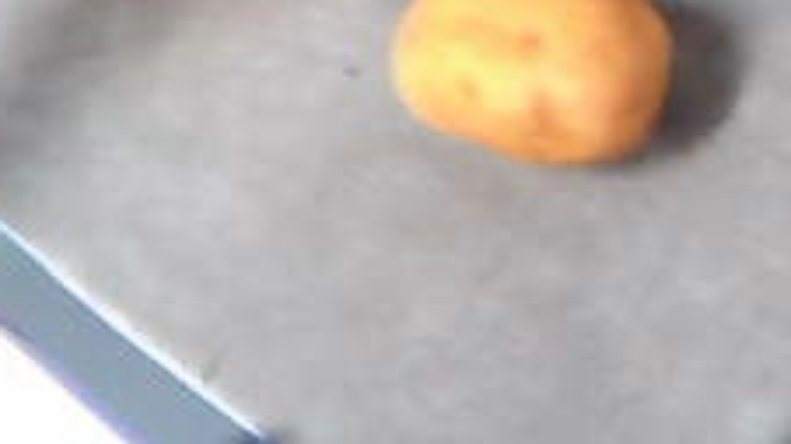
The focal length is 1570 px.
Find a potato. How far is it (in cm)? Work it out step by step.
Pixel: (530, 57)
Edge pixels: (407, 13), (662, 102)
Span in the image = sqrt((662 - 407)^2 + (102 - 13)^2) = 270 px
True span: about 8.4 cm
Distance from the camera = focal length * true span / span in the image = 1570 * 8.4 / 270 = 48.8 cm
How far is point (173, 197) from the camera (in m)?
0.562
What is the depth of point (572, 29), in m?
0.456
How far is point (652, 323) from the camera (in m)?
0.467
